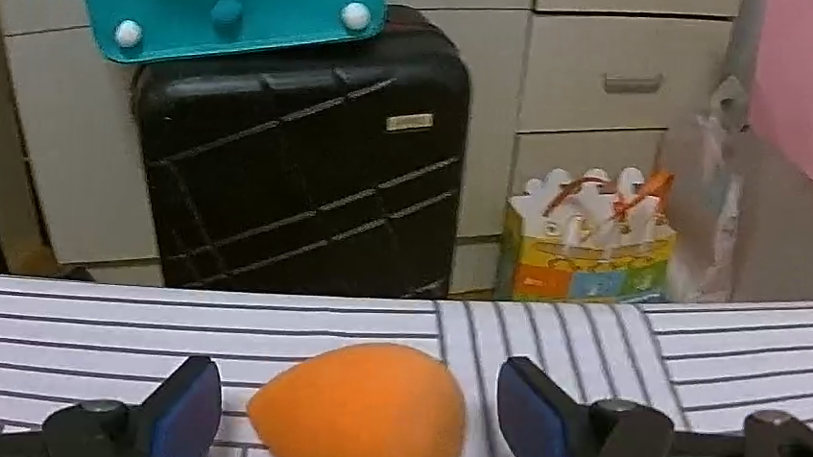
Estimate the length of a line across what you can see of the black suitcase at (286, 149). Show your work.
Real size ≈ 33.8 cm
Edge pixels: (141, 146), (463, 153)
Size in the image = √((463 − 141)² + (153 − 146)²) = 322 px
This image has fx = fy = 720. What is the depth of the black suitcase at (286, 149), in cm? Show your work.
Depth = focal length × real size / size in the image = 720 × 33.8 / 322 = 75.6 cm
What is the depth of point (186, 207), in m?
0.740
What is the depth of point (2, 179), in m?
1.128
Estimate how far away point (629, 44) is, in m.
0.958
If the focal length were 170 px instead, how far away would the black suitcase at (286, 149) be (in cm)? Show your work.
Depth = focal length × real size / size in the image = 170 × 33.8 / 322 = 17.8 cm
